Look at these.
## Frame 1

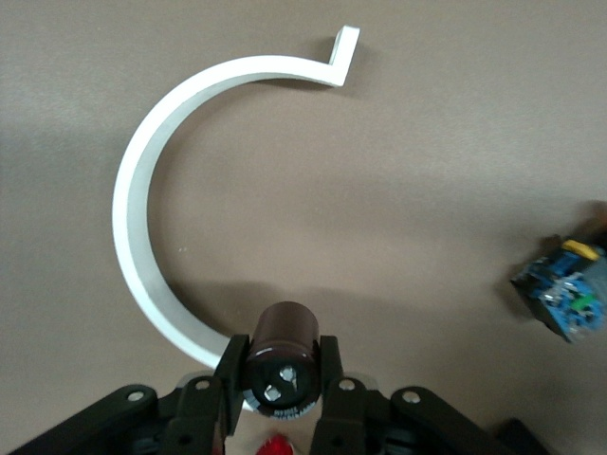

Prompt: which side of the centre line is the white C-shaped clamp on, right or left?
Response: left

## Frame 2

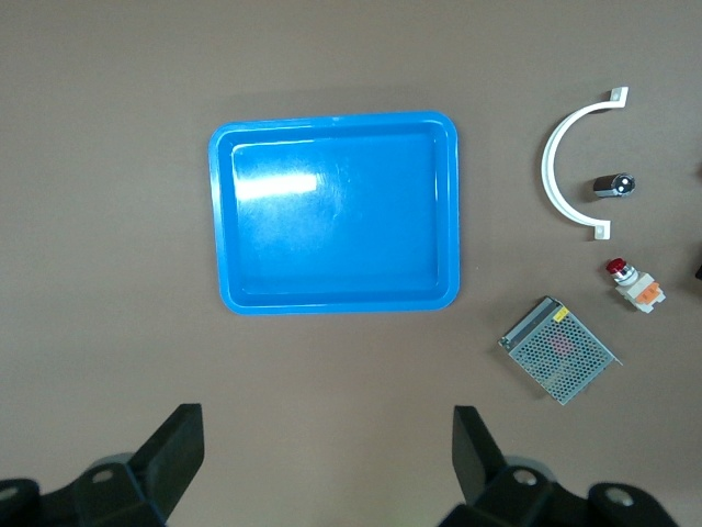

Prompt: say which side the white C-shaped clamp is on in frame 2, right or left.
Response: right

